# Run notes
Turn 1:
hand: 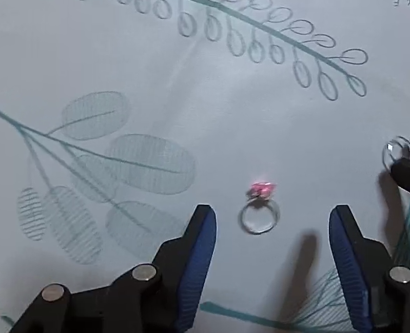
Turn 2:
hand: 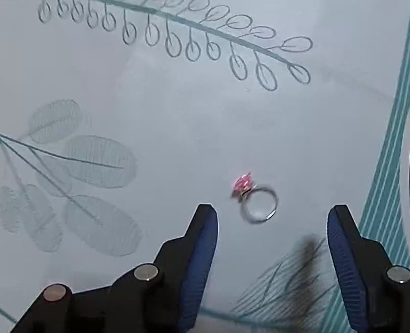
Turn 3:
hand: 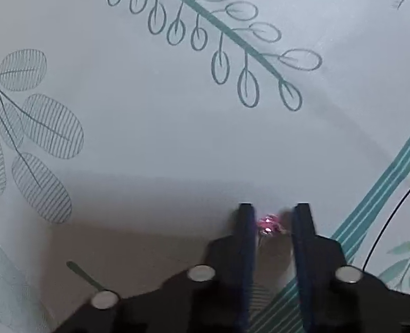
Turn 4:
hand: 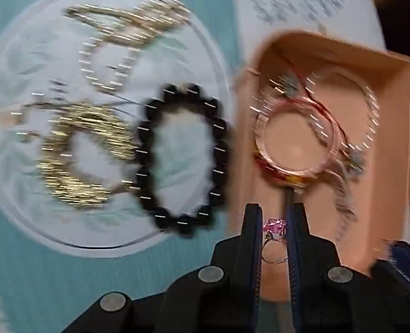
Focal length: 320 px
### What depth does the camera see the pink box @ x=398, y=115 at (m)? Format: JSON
{"result_m": 0.209}

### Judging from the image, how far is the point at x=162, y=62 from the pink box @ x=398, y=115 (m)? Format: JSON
{"result_m": 0.185}

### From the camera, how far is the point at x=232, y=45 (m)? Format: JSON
{"result_m": 0.223}

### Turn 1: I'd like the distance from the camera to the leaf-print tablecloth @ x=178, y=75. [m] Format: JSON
{"result_m": 0.136}

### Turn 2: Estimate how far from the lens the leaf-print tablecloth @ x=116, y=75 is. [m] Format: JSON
{"result_m": 0.149}

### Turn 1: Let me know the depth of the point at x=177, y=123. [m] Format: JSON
{"result_m": 0.135}

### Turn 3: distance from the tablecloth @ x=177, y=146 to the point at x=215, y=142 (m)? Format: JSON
{"result_m": 0.016}

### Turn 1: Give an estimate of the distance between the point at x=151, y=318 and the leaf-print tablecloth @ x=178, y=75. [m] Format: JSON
{"result_m": 0.101}

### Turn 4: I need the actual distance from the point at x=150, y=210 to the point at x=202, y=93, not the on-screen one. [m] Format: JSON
{"result_m": 0.087}

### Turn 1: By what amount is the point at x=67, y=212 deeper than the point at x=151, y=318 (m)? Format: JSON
{"result_m": 0.058}

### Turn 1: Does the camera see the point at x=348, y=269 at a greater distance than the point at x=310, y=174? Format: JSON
{"result": false}

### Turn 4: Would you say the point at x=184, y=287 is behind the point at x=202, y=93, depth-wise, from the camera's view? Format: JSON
{"result": false}

